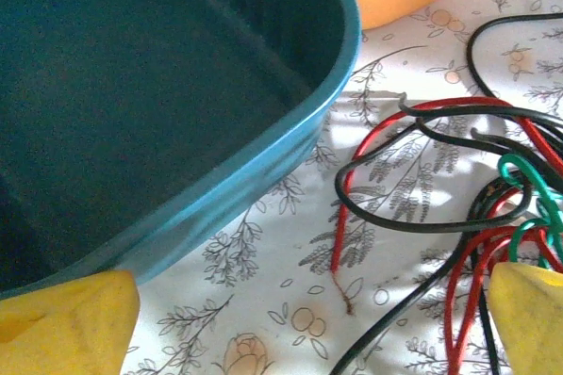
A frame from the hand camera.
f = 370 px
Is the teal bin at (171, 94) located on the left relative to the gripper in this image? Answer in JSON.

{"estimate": true}

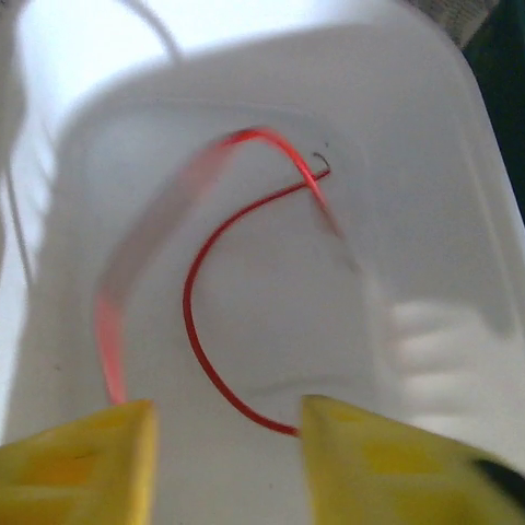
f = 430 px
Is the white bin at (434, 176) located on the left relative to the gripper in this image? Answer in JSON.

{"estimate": false}

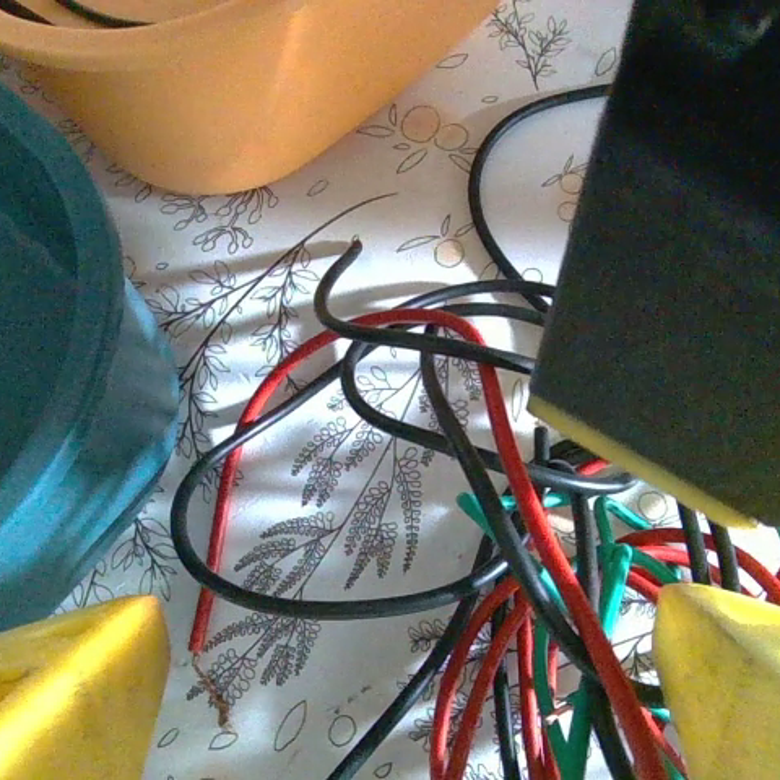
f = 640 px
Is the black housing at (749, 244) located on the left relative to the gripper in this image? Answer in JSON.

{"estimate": false}

